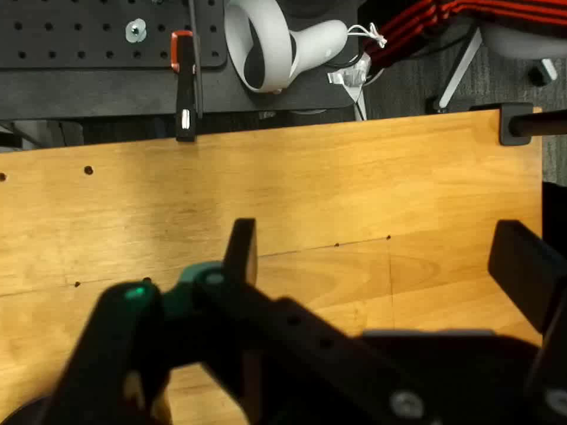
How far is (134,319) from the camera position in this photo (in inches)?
3.82

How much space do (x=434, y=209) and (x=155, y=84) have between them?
14.42 inches

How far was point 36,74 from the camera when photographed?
458mm

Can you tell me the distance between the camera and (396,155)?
53.2 cm

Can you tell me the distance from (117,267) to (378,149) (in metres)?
0.33

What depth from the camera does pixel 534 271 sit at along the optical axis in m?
0.13

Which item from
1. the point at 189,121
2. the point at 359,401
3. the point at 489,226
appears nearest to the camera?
the point at 359,401

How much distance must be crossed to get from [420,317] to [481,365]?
502 millimetres

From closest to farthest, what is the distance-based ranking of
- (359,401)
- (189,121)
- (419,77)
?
(359,401)
(189,121)
(419,77)

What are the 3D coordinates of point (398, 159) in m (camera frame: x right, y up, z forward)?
(0.144, 0.066, 0.534)

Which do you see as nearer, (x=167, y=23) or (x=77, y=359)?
(x=77, y=359)

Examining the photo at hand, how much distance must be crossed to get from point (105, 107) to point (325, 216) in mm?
272

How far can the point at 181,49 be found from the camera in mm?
462

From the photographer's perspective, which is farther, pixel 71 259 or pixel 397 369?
pixel 71 259

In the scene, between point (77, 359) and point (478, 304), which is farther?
point (478, 304)

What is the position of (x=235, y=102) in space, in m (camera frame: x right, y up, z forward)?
(-0.055, 0.128, 0.504)

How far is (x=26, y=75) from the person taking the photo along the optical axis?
45.6 centimetres

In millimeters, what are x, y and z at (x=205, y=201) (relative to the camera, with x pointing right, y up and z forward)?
(-88, 12, 494)

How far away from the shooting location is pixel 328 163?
1.698 ft

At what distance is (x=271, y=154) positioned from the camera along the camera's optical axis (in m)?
0.50

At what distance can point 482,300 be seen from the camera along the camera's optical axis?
0.57m

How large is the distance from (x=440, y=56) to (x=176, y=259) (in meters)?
1.14

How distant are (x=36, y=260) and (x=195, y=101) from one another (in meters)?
0.24
